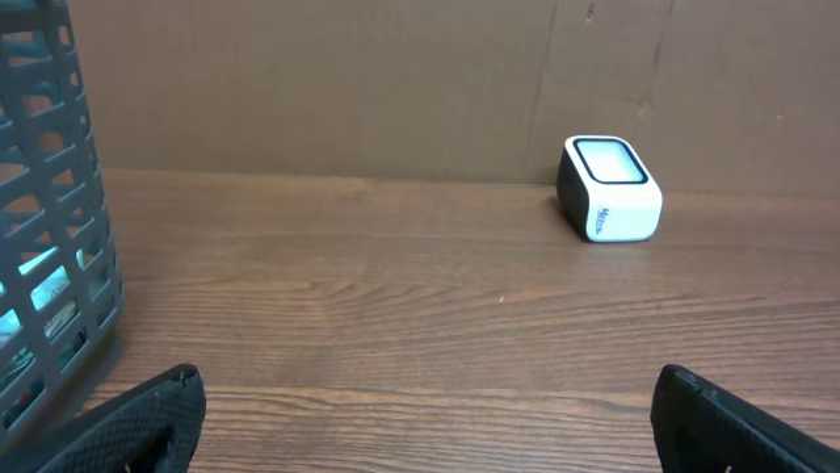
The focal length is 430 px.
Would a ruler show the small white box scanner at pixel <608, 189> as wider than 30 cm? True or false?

False

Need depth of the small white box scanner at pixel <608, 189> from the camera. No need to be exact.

47 cm

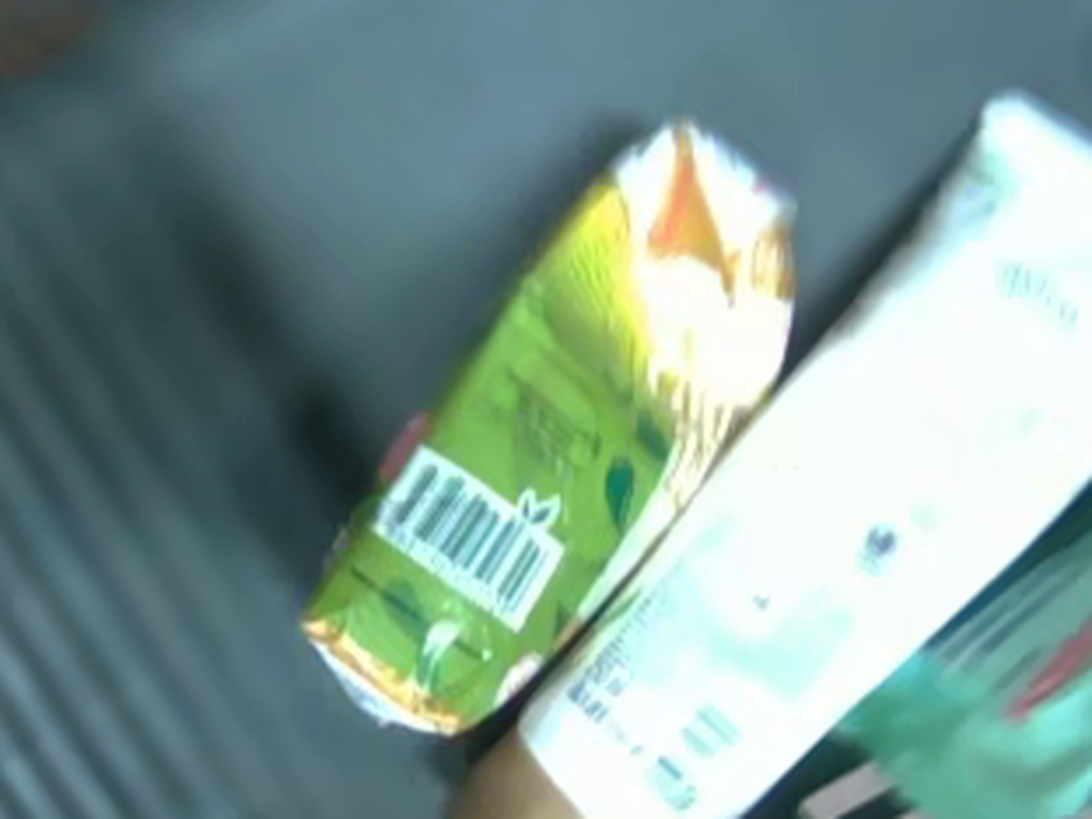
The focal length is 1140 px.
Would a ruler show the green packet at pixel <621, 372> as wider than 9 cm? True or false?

False

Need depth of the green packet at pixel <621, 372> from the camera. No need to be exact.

24 cm

